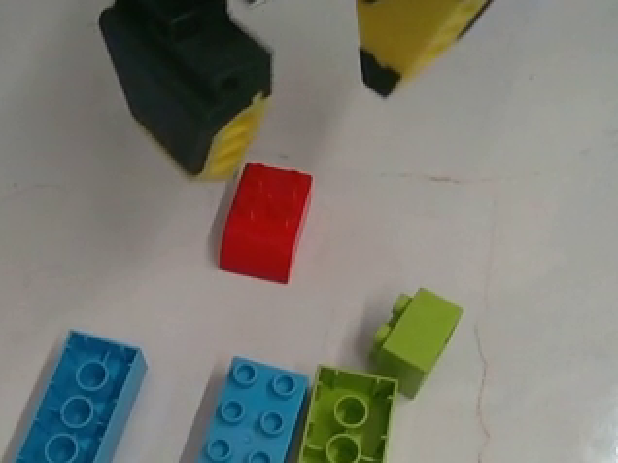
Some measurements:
is the long green brick at pixel (343, 454) nearer to camera compared to the spot at pixel (138, 193) Answer: yes
Tell me how much more distant the spot at pixel (350, 18) is than the spot at pixel (137, 393). Roughly is fine. Answer: About 128 mm further away.
Say the depth of the small green brick at pixel (418, 339). Roughly is fine. Answer: It's about 296 mm away.
Which one's nearer, the spot at pixel (298, 53) or the spot at pixel (313, 265)? Answer: Should be the spot at pixel (313, 265).
what depth is the spot at pixel (463, 448) at
Roughly is fine. Answer: 305 mm.
The spot at pixel (366, 6) — depth? Roughly is fine. Answer: Looks like 305 mm.
